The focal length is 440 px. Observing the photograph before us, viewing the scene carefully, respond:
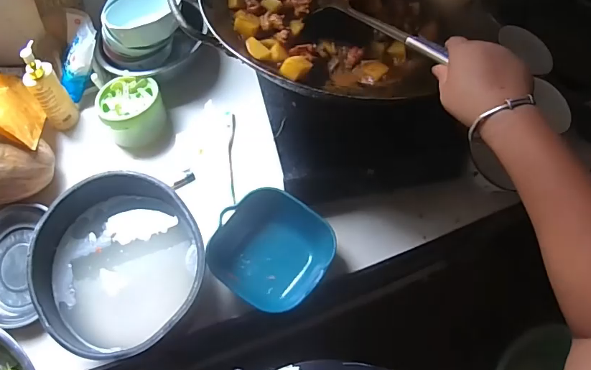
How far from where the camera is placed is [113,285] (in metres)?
0.536

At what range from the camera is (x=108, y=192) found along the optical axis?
1.834 feet

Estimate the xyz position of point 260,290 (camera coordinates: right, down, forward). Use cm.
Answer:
(-4.8, 14.7, 60.6)

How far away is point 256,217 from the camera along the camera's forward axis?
2.072ft

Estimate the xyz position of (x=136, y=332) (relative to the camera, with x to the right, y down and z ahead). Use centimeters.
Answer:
(-20.2, 18.5, 51.5)

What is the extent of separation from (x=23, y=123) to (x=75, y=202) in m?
0.184

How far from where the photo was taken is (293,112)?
24.92 inches

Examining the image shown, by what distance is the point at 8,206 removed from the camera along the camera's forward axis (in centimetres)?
62.7

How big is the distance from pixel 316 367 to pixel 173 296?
289mm

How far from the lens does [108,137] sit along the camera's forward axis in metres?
0.718

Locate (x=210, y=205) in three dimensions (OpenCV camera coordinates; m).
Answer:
(-0.126, 0.029, 0.649)

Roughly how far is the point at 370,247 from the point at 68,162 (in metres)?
0.522

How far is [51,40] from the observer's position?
694 mm

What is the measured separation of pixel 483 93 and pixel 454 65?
4.3cm

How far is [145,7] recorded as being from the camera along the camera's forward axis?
0.689m

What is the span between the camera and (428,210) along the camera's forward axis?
0.663 m
